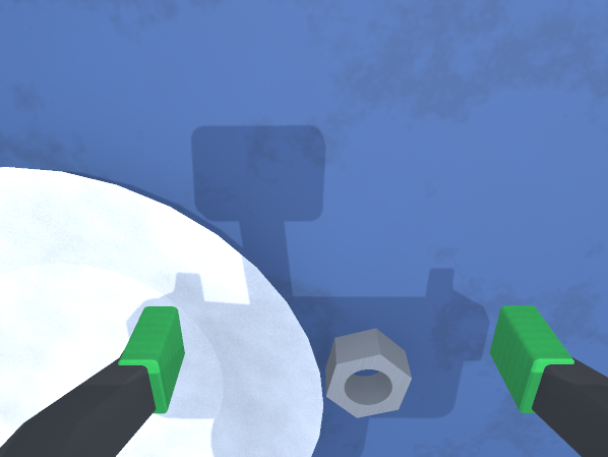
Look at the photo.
- i need the depth for the plate at [85, 304]
No need to be exact. Answer in a sentence.
- I'd estimate 8 inches.
- Say the depth of the nut at [369, 387]. No need to be exact. Answer in a sentence.
- It's 8 inches away.
- How distant is the nut at [369, 387] from the spot at pixel [370, 25]? No need to be exact. Answer in a sentence.
- That's roughly 6 inches.
